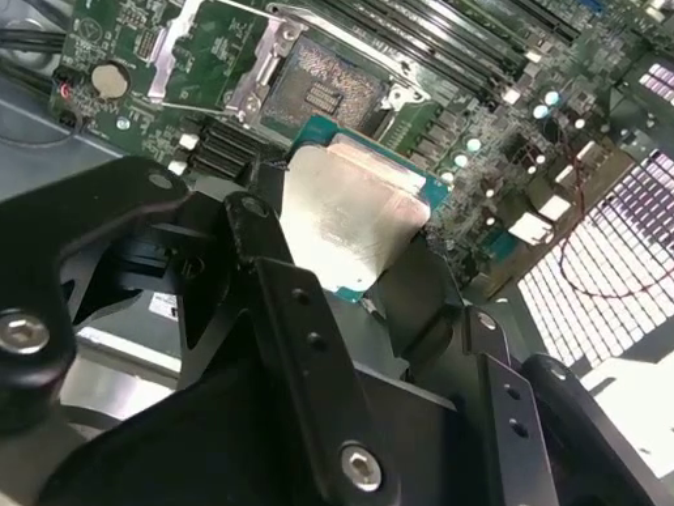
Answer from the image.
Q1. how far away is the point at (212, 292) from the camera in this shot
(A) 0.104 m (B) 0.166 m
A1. A

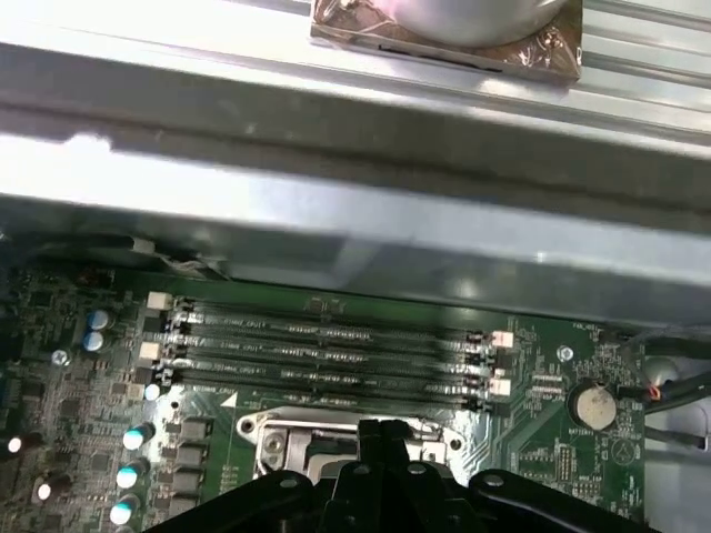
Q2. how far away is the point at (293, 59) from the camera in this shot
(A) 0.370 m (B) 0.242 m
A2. B

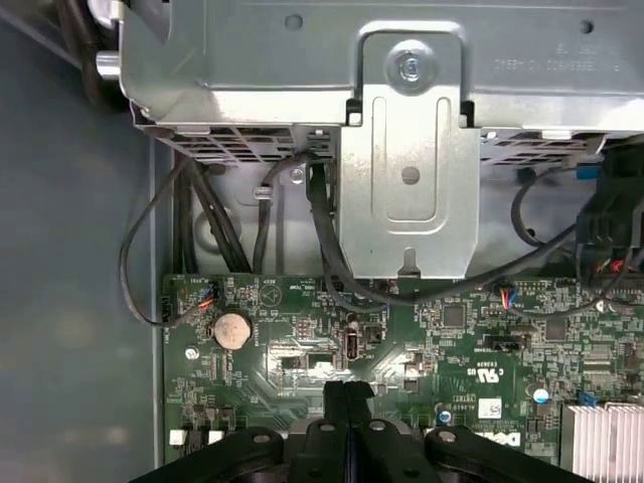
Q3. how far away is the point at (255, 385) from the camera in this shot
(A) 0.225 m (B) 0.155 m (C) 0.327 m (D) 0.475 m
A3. A

